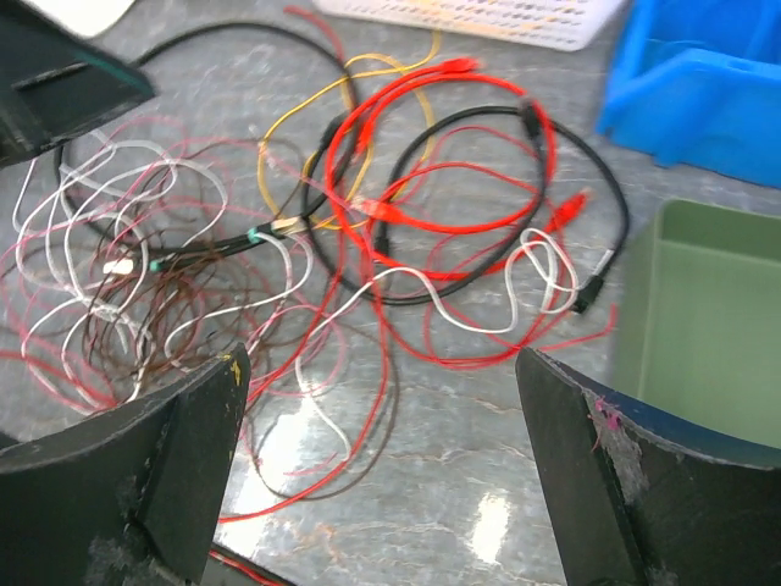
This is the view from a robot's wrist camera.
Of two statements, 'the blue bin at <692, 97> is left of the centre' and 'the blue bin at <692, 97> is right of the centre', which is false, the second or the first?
the first
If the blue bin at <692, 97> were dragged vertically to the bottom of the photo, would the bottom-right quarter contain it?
yes
